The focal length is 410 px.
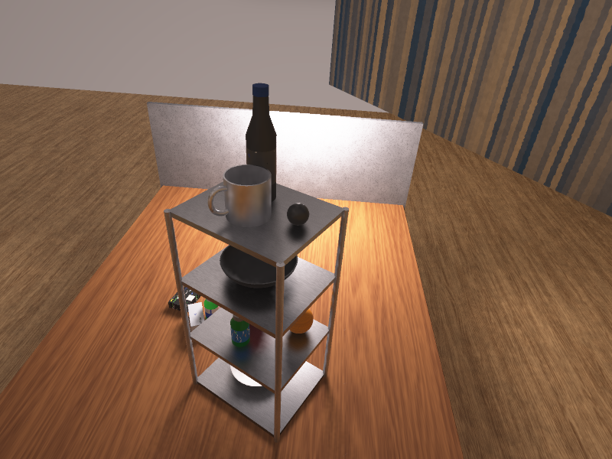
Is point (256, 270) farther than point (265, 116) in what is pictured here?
Yes

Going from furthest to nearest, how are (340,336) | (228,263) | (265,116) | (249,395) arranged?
(340,336) → (249,395) → (228,263) → (265,116)

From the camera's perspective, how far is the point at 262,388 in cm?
109.4

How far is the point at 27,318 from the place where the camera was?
2140 mm

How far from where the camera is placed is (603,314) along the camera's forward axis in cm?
238.6

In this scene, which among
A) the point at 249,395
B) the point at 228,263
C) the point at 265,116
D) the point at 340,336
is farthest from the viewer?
the point at 340,336

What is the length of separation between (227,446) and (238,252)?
463 millimetres

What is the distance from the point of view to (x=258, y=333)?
101.7cm

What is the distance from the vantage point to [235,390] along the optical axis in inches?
42.66

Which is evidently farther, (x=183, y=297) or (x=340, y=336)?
(x=340, y=336)

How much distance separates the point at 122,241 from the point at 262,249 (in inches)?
43.68

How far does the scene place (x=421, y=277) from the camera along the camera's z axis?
2582 millimetres

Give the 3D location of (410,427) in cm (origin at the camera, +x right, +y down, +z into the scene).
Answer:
(26.5, 50.2, 103.6)

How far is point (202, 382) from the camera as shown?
1099 millimetres

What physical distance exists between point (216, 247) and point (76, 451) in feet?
2.69

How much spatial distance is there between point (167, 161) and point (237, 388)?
47.93 inches

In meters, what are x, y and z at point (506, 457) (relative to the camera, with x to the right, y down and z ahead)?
(0.818, 0.930, 1.667)

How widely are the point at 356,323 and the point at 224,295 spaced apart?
1.919 ft

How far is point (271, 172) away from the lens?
812mm

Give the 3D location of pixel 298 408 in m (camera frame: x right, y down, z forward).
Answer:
(-0.019, 0.461, 1.052)

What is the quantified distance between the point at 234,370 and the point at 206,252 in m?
0.58

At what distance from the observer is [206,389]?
1.09 meters

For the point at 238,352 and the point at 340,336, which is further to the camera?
the point at 340,336
